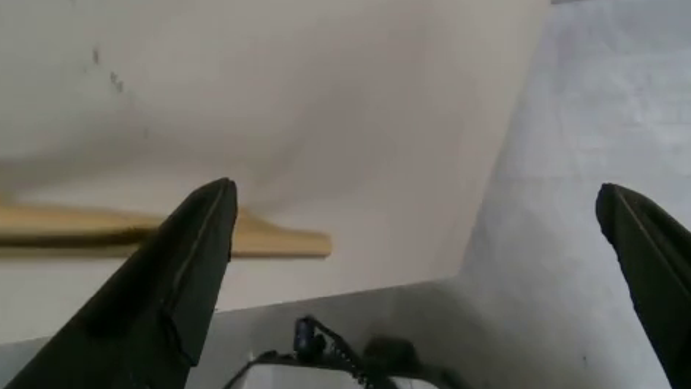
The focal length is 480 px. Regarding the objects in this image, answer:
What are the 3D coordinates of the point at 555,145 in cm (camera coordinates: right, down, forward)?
(31.8, -7.4, 69.8)

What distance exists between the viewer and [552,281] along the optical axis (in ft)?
2.174

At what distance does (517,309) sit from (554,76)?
14.12 inches

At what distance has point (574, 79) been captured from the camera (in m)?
0.701

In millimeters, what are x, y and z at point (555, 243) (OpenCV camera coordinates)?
(308, 71, 672)

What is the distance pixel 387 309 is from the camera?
77.3 cm

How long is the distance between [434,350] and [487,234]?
19.7cm

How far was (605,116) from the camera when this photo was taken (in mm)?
673

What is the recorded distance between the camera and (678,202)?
0.610 meters

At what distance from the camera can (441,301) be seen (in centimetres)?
73.2

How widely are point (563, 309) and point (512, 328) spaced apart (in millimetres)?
78

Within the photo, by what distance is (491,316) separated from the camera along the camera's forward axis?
694 millimetres

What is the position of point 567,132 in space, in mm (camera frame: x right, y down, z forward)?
(334, -94, 694)

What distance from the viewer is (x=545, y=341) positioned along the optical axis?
0.652 meters

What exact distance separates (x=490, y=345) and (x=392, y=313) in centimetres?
16.4

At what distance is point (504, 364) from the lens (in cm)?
67.2

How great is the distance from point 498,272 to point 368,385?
0.963ft

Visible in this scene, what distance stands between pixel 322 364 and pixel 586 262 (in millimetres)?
396
